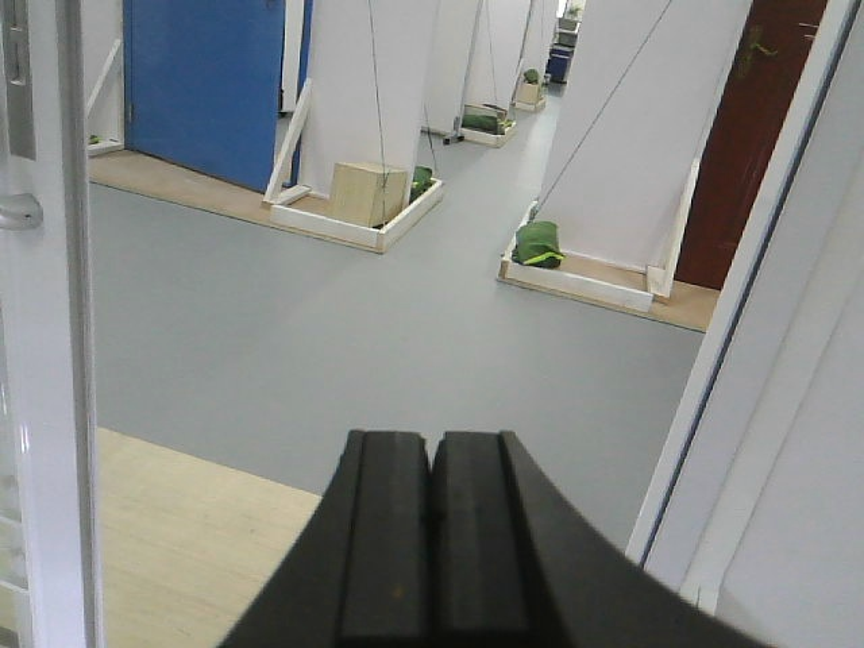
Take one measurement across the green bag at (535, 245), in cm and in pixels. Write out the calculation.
Actual span ≈ 18.1 cm
Edge pixels: (516, 245), (558, 245)
Span in the image = 558 - 516 = 42 px
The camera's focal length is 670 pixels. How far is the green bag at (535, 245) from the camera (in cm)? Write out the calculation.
Depth = focal length * actual span / span in the image = 670 * 18.1 / 42 = 288.7 cm
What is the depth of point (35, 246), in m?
0.613
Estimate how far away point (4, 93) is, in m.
0.566
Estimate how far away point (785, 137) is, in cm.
47.1
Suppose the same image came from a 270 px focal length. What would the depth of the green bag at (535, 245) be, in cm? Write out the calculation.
Depth = focal length * actual span / span in the image = 270 * 18.1 / 42 = 116.4 cm
